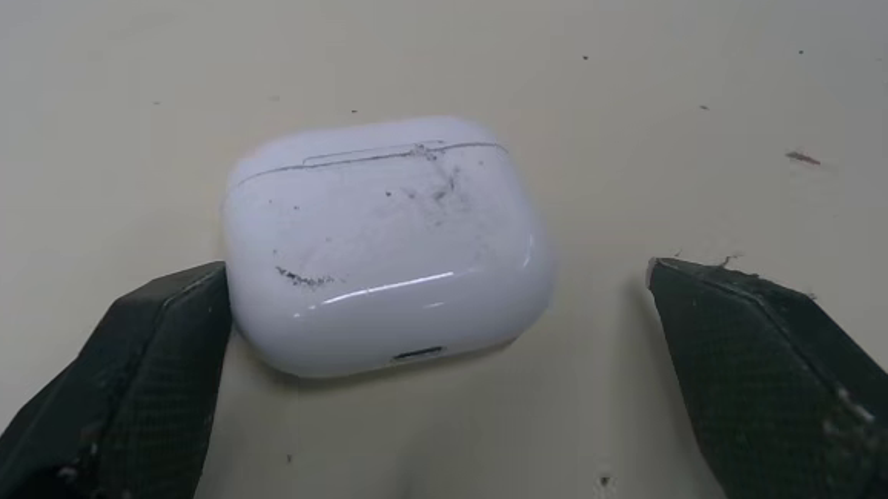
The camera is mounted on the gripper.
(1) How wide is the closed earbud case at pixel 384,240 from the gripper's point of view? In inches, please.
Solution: 1.9 inches
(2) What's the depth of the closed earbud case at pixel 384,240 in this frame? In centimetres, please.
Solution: 8.8 centimetres
